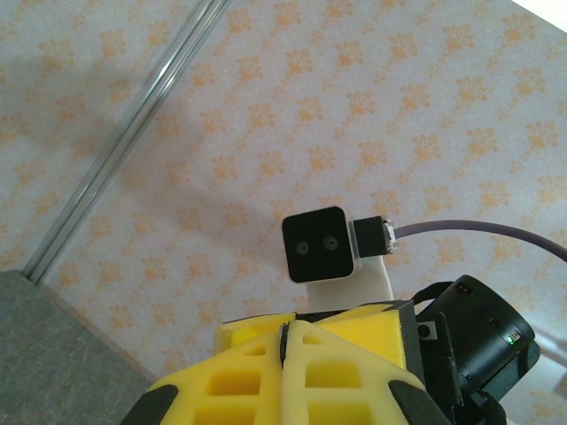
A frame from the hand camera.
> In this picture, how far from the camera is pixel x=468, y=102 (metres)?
0.614 m
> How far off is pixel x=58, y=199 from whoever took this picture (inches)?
26.0 in
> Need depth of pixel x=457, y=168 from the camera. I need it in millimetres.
619 mm
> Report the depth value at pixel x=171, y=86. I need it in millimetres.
681 mm
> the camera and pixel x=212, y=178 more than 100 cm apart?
no
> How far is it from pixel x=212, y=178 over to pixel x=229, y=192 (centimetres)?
4.4 cm
